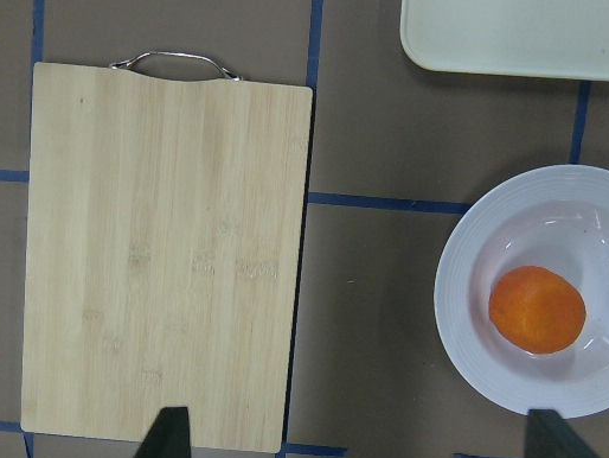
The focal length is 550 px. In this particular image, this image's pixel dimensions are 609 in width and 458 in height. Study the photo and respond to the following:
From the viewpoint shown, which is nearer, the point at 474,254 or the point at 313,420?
the point at 474,254

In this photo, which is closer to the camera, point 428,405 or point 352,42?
point 352,42

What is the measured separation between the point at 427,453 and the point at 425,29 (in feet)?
1.29

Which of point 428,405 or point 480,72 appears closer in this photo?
point 480,72

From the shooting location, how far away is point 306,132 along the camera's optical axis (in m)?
0.49

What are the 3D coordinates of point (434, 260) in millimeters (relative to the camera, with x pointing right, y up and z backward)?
(120, -29, -505)

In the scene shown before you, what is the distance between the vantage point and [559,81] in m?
0.49

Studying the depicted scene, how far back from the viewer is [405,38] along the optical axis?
1.572 feet

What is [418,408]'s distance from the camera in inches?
20.46

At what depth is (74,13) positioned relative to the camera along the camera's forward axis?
483 millimetres

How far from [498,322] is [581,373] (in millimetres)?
99

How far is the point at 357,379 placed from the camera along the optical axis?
20.33 inches

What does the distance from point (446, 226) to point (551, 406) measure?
0.19 meters

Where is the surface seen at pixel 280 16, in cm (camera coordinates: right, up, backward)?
(-2.1, 18.6, -48.2)

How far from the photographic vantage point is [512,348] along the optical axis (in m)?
0.50

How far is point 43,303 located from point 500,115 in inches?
17.71

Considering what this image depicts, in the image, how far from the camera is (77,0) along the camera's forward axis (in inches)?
18.96

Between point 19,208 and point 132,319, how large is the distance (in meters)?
0.14

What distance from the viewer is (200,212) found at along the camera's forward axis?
1.625 ft

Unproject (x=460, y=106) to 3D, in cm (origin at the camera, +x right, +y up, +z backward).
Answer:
(13.9, 10.9, -49.0)

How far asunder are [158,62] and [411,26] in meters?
0.23
